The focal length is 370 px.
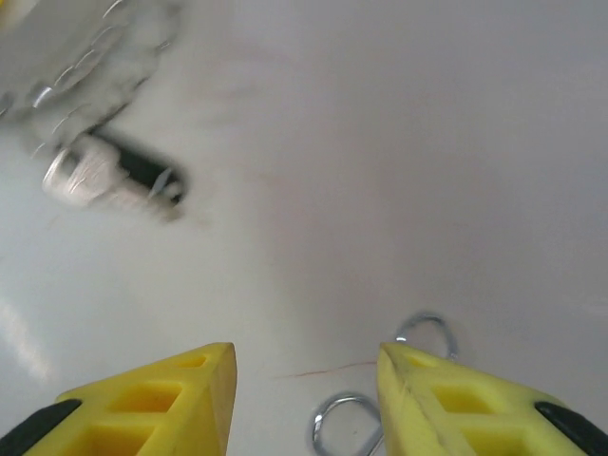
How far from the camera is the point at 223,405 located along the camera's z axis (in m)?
0.082

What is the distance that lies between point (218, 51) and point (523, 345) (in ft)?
0.884

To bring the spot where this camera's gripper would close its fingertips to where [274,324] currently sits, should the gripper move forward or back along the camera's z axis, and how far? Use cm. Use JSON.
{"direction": "forward", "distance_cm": 10.0}

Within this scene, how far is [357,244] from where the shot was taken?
0.207 meters

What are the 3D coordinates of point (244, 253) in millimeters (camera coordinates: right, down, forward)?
(-28, 12, 185)

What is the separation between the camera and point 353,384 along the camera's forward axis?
8.42 inches

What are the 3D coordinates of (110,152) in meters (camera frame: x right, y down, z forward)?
(-0.083, -0.033, 0.160)

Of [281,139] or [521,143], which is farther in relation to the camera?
[521,143]

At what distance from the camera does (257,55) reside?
17.8cm

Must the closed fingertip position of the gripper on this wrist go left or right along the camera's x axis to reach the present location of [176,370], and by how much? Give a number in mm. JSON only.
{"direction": "left", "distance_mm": 27}

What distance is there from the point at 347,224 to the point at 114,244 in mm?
115

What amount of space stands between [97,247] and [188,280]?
0.042 meters

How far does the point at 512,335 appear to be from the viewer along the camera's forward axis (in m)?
0.255

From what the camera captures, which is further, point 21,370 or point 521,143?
point 521,143

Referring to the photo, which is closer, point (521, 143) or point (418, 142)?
point (418, 142)

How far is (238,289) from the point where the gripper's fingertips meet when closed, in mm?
97

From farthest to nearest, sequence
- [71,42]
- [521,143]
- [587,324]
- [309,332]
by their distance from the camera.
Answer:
[587,324] → [521,143] → [309,332] → [71,42]

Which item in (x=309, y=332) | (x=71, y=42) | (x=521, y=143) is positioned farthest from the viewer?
(x=521, y=143)

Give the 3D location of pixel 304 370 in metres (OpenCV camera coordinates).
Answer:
(0.001, 0.078, 0.202)

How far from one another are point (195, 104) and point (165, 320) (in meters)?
0.101

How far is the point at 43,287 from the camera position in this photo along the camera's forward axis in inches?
6.14

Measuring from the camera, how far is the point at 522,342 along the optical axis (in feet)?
0.852

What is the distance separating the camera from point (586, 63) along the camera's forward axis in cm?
25.5

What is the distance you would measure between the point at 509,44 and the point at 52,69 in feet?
0.819

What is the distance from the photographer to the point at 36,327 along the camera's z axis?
0.157 meters

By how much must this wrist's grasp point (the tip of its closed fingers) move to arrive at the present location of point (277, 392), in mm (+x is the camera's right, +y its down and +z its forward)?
(-14, 54, 104)

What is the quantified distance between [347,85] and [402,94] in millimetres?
34
